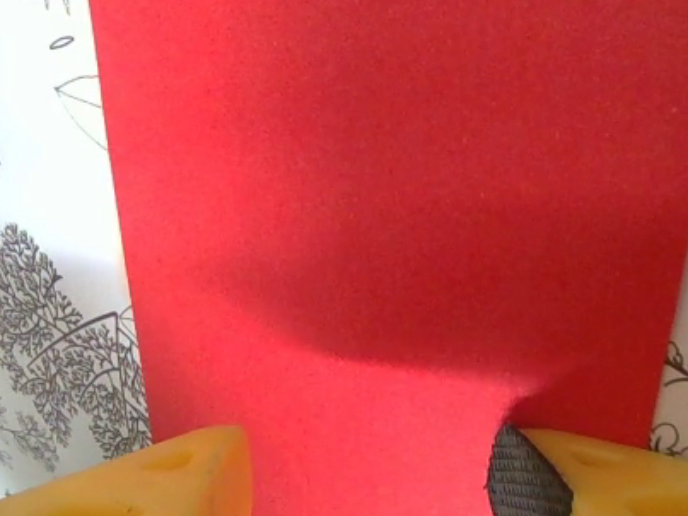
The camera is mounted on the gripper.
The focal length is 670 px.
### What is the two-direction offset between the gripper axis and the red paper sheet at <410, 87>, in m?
right 0.003 m and up 0.050 m

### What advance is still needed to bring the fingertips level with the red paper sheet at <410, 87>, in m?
0.008 m

